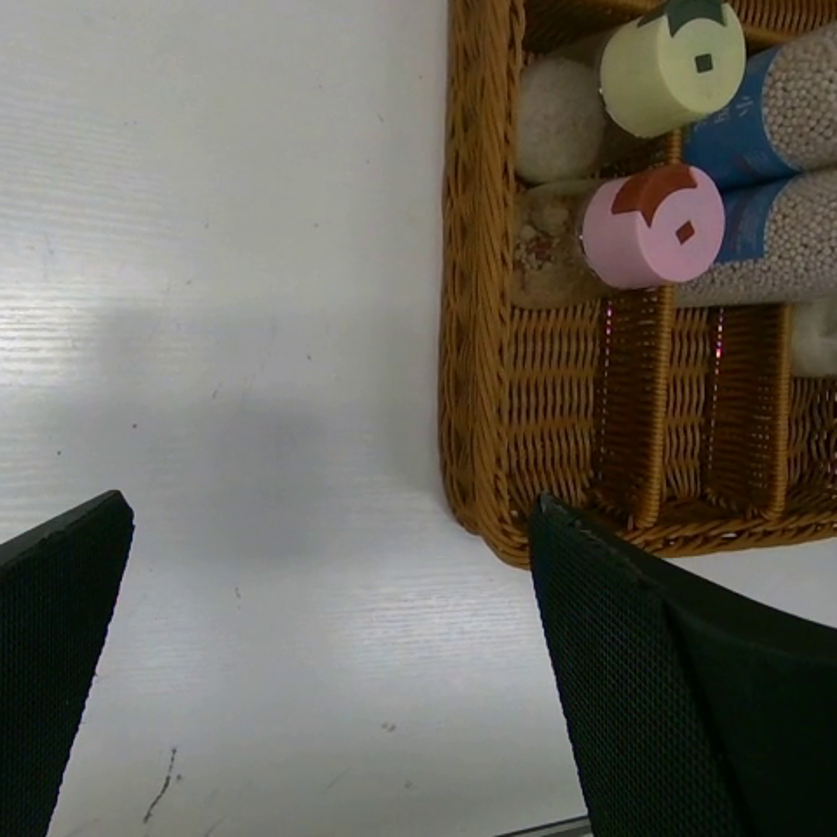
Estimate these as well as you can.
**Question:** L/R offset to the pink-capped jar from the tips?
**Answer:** 0.106m right

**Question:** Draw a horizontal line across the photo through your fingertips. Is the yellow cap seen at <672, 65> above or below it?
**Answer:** above

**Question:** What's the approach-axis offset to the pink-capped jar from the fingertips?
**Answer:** 0.161m

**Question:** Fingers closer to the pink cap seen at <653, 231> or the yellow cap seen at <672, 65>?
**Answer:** the pink cap

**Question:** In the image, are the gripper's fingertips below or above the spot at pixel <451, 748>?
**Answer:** above

